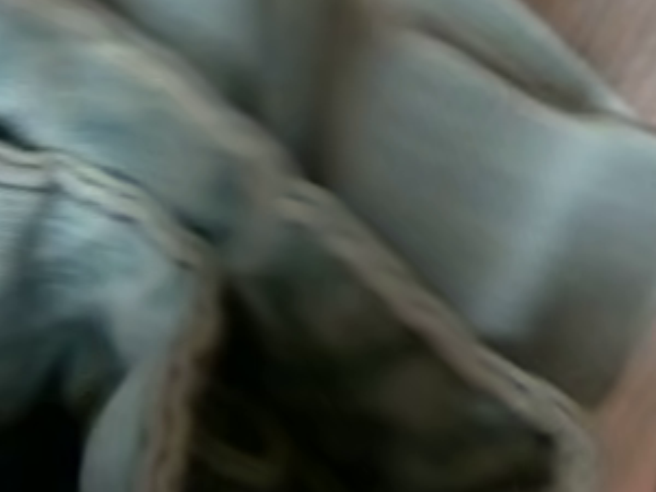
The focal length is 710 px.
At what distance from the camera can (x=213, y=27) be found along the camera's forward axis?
0.257ft

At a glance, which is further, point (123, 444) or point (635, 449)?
point (635, 449)

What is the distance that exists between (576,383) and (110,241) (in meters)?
0.065

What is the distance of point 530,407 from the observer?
9.2 cm

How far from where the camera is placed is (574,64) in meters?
0.078

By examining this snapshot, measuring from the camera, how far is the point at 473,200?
0.083 meters

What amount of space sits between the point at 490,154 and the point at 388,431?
38mm

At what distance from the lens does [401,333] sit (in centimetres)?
8.6

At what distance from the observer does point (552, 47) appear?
7.7 cm

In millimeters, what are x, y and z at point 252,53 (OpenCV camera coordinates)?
(-8, -22, 79)

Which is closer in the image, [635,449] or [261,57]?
[261,57]

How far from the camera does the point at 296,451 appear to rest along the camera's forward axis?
0.311 feet

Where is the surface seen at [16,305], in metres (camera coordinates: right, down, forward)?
(-0.035, 0.007, 0.083)

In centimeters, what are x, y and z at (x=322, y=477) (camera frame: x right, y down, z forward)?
(0.0, 3.0, 9.6)

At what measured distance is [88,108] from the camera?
0.252 ft

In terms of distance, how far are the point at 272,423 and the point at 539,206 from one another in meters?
0.044

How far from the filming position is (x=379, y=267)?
0.084 metres

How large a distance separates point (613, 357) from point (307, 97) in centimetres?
5.6

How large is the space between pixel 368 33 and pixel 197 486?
5.6 cm

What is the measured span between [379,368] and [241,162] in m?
0.031
